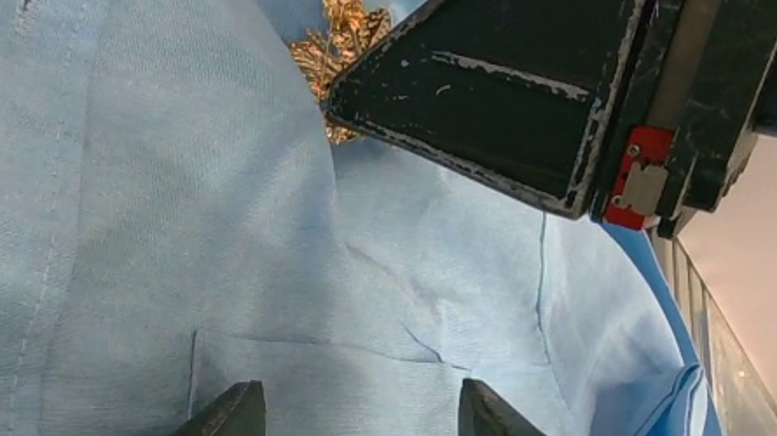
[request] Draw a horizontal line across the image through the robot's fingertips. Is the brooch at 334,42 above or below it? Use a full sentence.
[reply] The brooch at 334,42 appears above the robot's fingertips in the image.
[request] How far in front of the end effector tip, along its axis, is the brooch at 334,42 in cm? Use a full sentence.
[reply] The approach depth from the fingertips to the brooch at 334,42 is about 9.2 cm.
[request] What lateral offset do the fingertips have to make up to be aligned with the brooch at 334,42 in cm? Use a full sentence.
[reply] The side offset from the fingertips to the brooch at 334,42 works out to 0.7 cm left.
